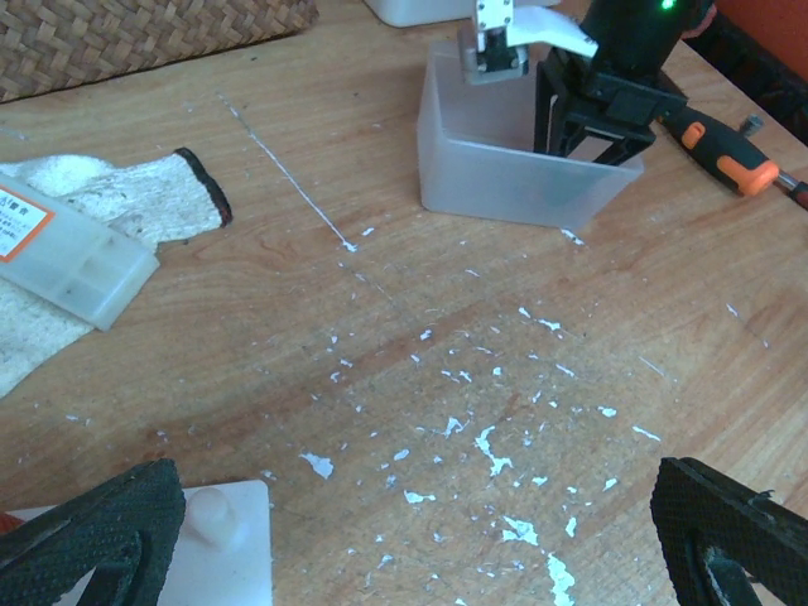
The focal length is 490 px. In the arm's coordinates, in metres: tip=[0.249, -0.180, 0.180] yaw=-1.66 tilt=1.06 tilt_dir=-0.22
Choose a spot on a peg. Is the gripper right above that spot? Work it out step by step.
Peg: at (208, 513)
Where the gripper would land: (338, 572)
Gap right in the picture ≈ -0.055 m
Gap up in the picture ≈ 0.014 m
Picture right, in the arm's axes = (cos(yaw), sin(yaw)) = (cos(-1.66), sin(-1.66)) = (-0.089, -0.996)
Picture up, in the arm's axes = (-sin(yaw), cos(yaw)) = (0.996, -0.089)
Move = gap right × picture right + gap up × picture up = -0.055 × (-0.089, -0.996) + 0.014 × (0.996, -0.089) = (0.019, 0.054) m
New position = tip + move = (0.249, -0.180) + (0.019, 0.054) = (0.268, -0.126) m
Length of the move = √(0.019² + 0.054²) = 0.057 m
Lined up (within 0.02 m)? 0.057 ≥ 0.02, so no
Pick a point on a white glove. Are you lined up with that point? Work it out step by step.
White glove: at (115, 201)
Where the gripper would land: (338, 572)
Gap right in the picture ≈ -0.151 m
Gap up in the picture ≈ 0.189 m
Picture right, in the arm's axes = (cos(yaw), sin(yaw)) = (cos(-1.66), sin(-1.66)) = (-0.089, -0.996)
Picture up, in the arm's axes = (-sin(yaw), cos(yaw)) = (0.996, -0.089)
Move = gap right × picture right + gap up × picture up = -0.151 × (-0.089, -0.996) + 0.189 × (0.996, -0.089) = (0.202, 0.134) m
New position = tip + move = (0.249, -0.180) + (0.202, 0.134) = (0.451, -0.046) m
Length of the move = √(0.202² + 0.134²) = 0.242 m
Lined up (within 0.02 m)? 0.242 ≥ 0.02, so no
